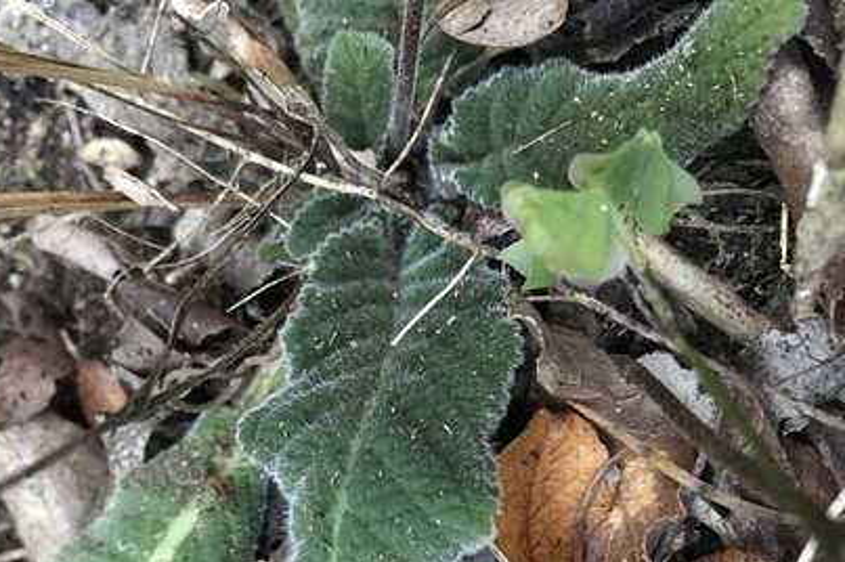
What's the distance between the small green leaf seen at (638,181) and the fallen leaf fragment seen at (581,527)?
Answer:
7.8 cm.
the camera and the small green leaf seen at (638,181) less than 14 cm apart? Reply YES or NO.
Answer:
NO.
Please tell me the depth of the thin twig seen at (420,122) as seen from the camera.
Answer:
39.9 cm.
